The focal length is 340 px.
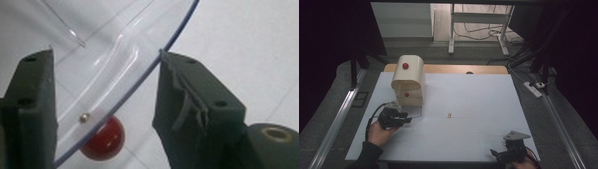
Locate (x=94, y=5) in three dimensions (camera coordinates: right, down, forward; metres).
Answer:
(-0.030, -0.042, 0.183)

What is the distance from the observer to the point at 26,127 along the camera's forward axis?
3.10 inches

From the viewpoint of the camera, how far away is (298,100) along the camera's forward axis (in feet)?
0.650

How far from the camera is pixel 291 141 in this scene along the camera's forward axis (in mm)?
85

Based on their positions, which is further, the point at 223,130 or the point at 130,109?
the point at 130,109

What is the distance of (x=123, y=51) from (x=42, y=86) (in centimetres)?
8.9

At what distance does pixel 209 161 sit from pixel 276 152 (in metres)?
0.017

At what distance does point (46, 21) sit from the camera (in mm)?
170

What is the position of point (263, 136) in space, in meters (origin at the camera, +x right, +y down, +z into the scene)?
(0.026, 0.012, 0.085)

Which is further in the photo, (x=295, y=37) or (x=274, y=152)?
(x=295, y=37)

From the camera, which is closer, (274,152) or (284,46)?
(274,152)

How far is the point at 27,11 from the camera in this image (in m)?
0.169

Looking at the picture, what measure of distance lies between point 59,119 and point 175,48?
0.244ft

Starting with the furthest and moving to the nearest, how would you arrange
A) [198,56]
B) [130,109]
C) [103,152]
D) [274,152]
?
[198,56] → [130,109] → [103,152] → [274,152]

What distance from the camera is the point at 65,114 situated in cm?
14.9

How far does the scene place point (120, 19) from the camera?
7.26 inches

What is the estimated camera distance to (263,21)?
0.215 m

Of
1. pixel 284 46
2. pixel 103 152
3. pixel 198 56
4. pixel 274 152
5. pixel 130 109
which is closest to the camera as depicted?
pixel 274 152

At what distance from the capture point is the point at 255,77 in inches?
7.69

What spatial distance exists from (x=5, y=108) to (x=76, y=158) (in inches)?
2.76

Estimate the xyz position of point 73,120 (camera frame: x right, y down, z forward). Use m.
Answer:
(-0.033, 0.016, 0.147)

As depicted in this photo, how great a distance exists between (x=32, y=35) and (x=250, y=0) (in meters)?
0.130
